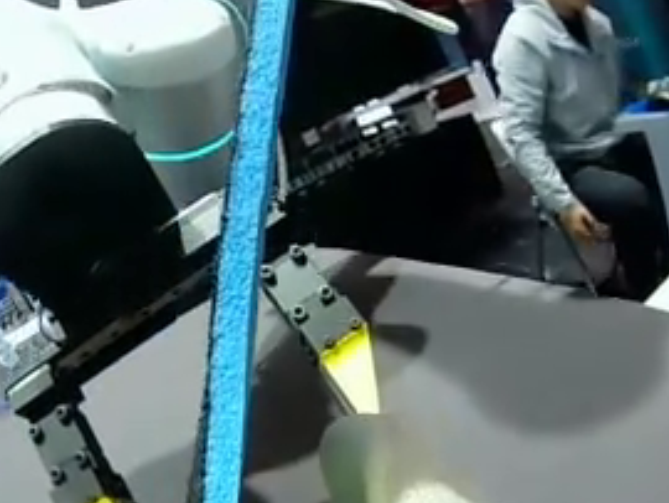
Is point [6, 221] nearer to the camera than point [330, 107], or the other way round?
point [6, 221]
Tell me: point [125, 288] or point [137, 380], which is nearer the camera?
point [125, 288]
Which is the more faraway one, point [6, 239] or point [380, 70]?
point [380, 70]
